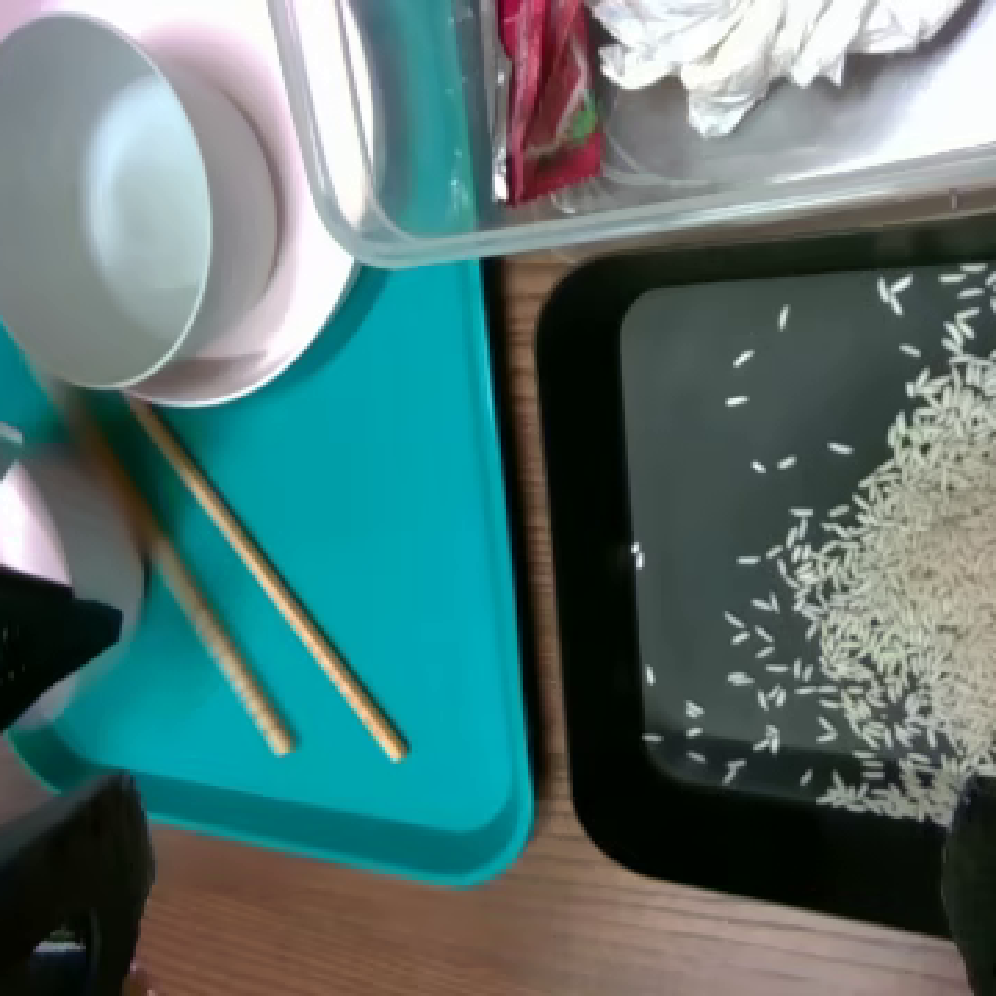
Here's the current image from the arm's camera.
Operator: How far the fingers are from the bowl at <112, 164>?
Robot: 13.5 inches.
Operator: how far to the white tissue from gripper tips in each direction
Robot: 1.8 inches to the right, then 3.2 inches up, then 6.9 inches forward.
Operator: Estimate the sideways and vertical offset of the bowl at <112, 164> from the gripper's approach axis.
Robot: 6.7 inches to the left, then 1.7 inches up.
